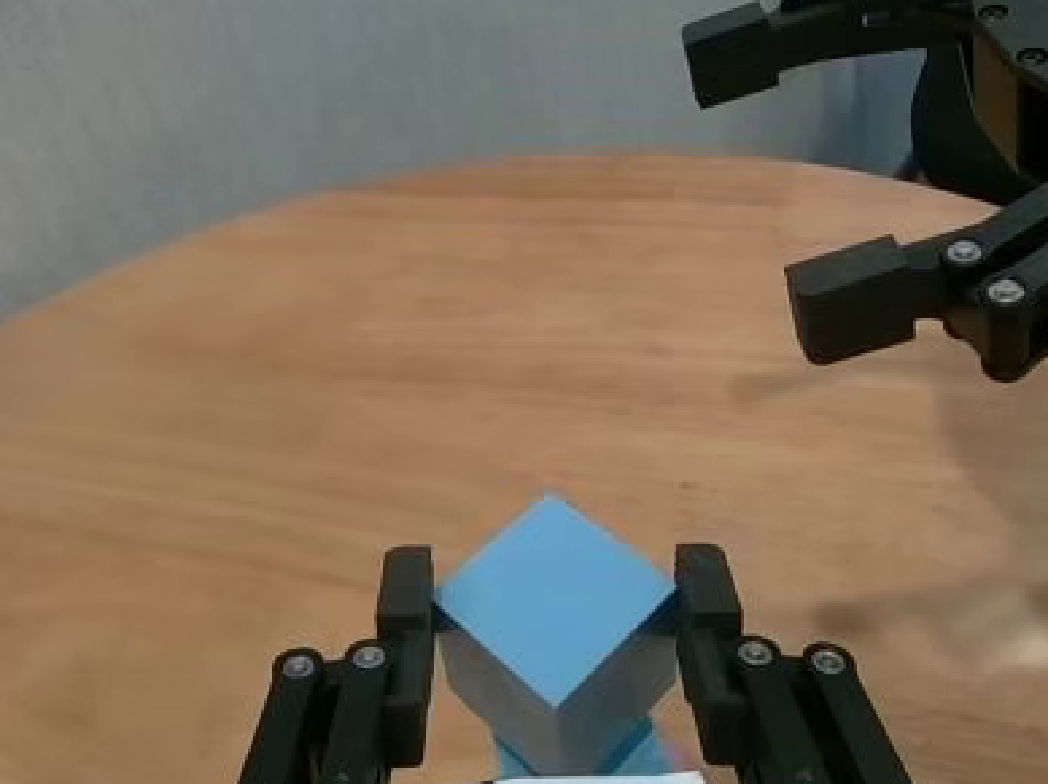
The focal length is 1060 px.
Operator: Do you know how wide the block at (559,615) is?
[a] 7.3 cm
[b] 2.1 cm
[c] 3.9 cm
[d] 1.1 cm
Robot: c
Operator: If I'm looking through this camera, how far away is the block at (559,615)?
[a] 33.1 cm
[b] 16.0 cm
Robot: b
